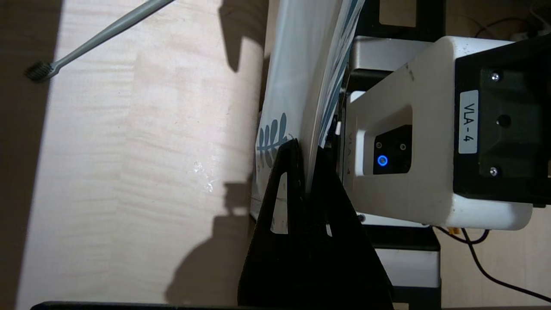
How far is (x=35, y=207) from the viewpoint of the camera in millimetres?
266

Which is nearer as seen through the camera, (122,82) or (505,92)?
(505,92)

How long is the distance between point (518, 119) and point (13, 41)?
43.0cm

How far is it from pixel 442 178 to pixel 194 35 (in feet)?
0.884

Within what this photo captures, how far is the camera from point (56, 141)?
0.273 m

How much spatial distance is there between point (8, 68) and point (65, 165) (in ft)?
0.363

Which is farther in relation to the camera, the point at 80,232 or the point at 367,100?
the point at 367,100

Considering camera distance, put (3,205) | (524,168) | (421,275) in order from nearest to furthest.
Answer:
1. (524,168)
2. (3,205)
3. (421,275)

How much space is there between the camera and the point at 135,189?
0.914ft

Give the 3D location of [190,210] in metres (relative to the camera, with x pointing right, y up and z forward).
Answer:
(-0.088, -0.052, 0.284)

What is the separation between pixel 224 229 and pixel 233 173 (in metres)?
0.059

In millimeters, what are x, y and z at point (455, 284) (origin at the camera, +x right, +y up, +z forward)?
(685, -483, 1072)

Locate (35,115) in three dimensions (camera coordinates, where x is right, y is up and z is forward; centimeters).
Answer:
(-23.8, 4.3, 27.2)

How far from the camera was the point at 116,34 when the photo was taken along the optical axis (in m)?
0.286

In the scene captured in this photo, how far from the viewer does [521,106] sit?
16.8 cm

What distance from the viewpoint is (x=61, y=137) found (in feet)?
0.897

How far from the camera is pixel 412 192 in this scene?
0.226 metres

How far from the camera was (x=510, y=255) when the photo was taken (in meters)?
1.149

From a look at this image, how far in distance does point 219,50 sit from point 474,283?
4.244 ft

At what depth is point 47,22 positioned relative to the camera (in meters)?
0.280

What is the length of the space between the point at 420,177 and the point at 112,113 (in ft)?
0.956

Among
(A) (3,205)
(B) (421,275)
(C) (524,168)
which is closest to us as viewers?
(C) (524,168)

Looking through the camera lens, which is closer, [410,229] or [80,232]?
[80,232]
